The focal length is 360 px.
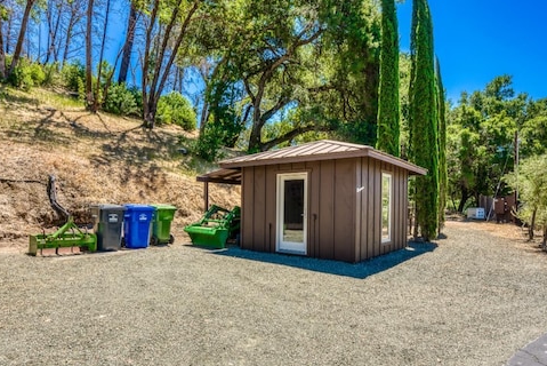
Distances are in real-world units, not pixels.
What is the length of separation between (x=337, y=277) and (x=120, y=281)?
11.0 ft

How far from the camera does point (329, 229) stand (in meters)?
7.47

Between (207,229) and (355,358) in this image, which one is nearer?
(355,358)

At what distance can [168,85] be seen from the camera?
97.9 feet

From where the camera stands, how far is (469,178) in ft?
77.2

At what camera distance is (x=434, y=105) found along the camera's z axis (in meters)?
12.1

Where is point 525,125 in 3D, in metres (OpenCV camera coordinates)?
(17.70, -3.98, 26.11)

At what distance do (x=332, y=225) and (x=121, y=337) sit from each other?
5.09 m

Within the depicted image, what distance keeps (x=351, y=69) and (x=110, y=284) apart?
13.3 metres

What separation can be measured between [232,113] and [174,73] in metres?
13.7

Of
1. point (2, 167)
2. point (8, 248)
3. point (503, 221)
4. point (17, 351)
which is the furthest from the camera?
point (503, 221)

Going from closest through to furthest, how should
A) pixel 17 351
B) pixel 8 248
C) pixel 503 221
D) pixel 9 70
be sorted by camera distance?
pixel 17 351 < pixel 8 248 < pixel 9 70 < pixel 503 221

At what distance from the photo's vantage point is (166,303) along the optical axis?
4.07 meters

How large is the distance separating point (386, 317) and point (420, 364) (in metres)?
1.12

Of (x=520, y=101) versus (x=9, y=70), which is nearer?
(x=9, y=70)

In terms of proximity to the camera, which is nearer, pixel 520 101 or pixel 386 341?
pixel 386 341

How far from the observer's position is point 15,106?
46.1 ft

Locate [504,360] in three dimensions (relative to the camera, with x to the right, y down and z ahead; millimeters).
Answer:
(1874, 1447, 2883)

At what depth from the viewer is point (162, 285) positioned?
490cm

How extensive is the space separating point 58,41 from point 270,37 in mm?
17971

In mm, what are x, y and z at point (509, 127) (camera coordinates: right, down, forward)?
(15201, -3508, 23906)

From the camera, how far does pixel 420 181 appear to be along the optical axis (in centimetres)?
1174

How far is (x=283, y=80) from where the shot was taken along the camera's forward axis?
61.2 ft
